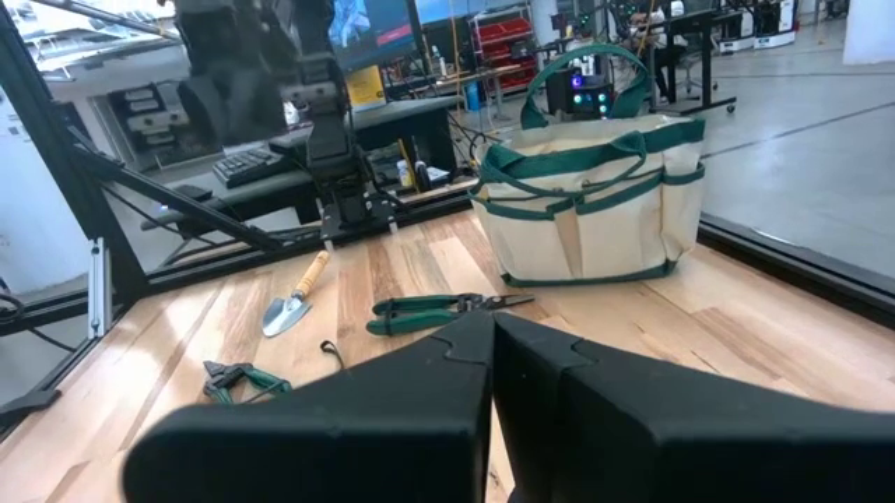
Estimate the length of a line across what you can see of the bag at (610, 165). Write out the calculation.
Actual span ~ 19.2 cm
Edges: (481, 165), (701, 165)
Apparent span = 701 - 481 = 220 px
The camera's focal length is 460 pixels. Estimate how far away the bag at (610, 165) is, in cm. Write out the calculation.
Distance = focal length * actual span / apparent span = 460 * 19.2 / 220 = 40.1 cm
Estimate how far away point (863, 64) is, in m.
4.238
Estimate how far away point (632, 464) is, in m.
0.047
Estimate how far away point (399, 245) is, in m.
0.677
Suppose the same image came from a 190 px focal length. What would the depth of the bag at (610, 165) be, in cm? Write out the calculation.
Distance = focal length * actual span / apparent span = 190 * 19.2 / 220 = 16.6 cm
